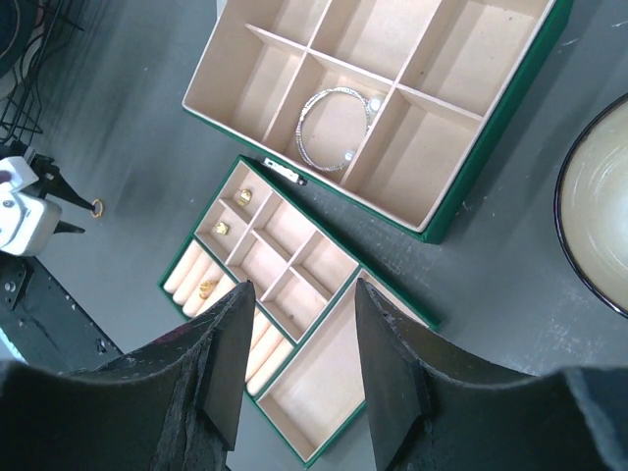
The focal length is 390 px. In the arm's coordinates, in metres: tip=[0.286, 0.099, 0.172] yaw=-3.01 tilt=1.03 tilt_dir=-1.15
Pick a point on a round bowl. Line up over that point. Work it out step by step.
Round bowl: pixel (592, 188)
Spot straight below the gripper: (396, 282)
Gap right in the picture ≈ 0.119 m
Gap up in the picture ≈ 0.055 m
Picture right, in the arm's axes = (cos(yaw), sin(yaw)) = (cos(-3.01), sin(-3.01)) = (-0.991, -0.131)
Picture up, in the arm's axes = (-sin(yaw), cos(yaw)) = (0.131, -0.991)
Move = gap right · picture right + gap up · picture up = 0.119 · (-0.991, -0.131) + 0.055 · (0.131, -0.991) = (-0.111, -0.070) m
Target = tip + move = (0.286, 0.099) + (-0.111, -0.070) = (0.175, 0.029) m
Length of the move = √((-0.111)² + (-0.070)²) = 0.131 m
Lined up already (within 0.02 m)? 0.131 ≥ 0.02, so no
